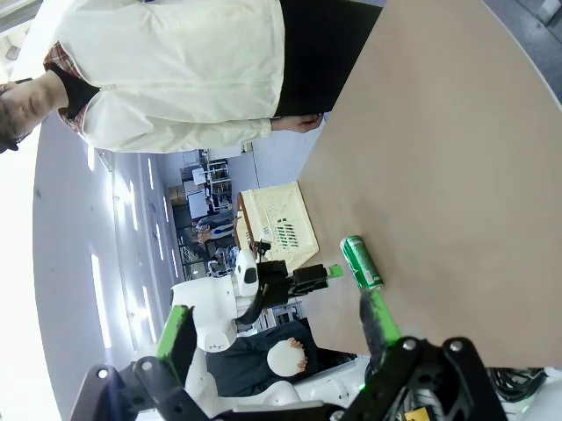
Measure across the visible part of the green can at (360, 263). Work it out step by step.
True size ≈ 5.2 cm
Endpoints: (350, 268), (371, 258)
Size in pixels = √((371 - 350)² + (268 - 258)²) = 23 px
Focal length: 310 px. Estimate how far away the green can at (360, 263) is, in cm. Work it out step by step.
Distance = focal length · true size / size in pixels = 310 · 5.2 / 23 = 70.1 cm
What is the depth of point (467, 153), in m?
0.371
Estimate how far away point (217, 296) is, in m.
0.561
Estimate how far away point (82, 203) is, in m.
3.193
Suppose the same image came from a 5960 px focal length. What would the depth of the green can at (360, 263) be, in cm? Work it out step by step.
Distance = focal length · true size / size in pixels = 5960 · 5.2 / 23 = 1347.5 cm
